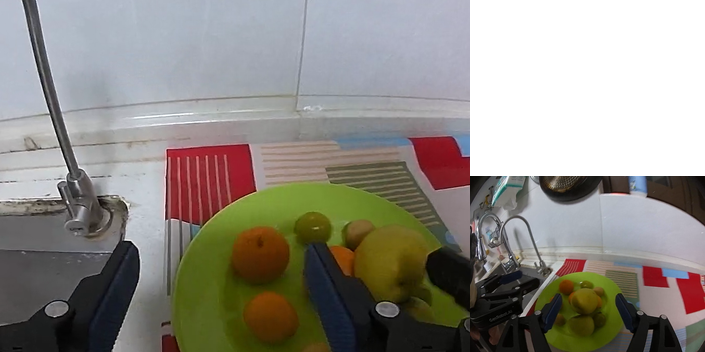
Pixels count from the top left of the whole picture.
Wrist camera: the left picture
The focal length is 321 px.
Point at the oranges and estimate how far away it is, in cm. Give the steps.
Pixel: (259, 250)
Edges: (231, 255), (289, 255)
Span in pixels = 289 - 231 = 58 px
Real span ≈ 4.2 cm
Depth = focal length · real span / span in pixels = 321 · 4.2 / 58 = 23.2 cm
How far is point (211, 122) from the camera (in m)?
0.34
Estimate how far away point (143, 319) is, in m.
0.20
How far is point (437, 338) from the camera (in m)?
0.06
